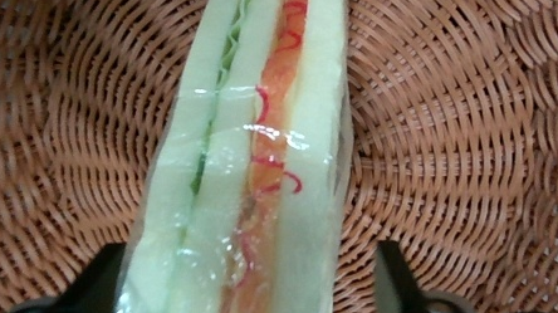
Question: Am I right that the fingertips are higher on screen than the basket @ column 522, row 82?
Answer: No.

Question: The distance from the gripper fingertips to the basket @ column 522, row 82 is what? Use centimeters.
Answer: About 11.6 cm.

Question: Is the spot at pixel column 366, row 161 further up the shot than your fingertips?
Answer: Yes.

